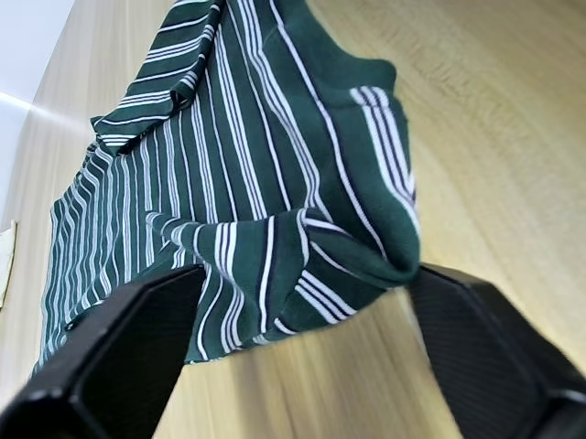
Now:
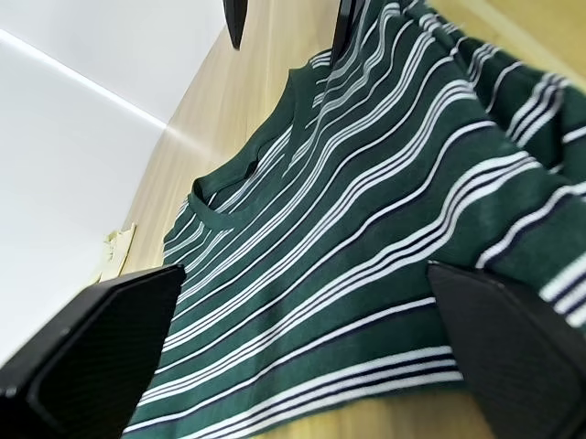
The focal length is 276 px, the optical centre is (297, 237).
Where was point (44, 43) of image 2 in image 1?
out of view
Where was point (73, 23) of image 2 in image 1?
out of view
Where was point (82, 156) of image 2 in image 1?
out of view
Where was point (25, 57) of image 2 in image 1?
out of view
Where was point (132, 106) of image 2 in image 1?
out of view
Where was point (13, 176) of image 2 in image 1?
out of view
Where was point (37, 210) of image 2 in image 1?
out of view
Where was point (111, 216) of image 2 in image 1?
out of view
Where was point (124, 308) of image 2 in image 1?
on the gripper
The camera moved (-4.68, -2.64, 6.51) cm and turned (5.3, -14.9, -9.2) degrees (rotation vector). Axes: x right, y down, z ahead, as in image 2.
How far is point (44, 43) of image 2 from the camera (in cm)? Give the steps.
Match in image 1: out of view, so can't triangulate
Depth: about 70.2 cm
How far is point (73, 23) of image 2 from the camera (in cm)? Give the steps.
Match in image 1: out of view, so can't triangulate
Depth: about 67.6 cm
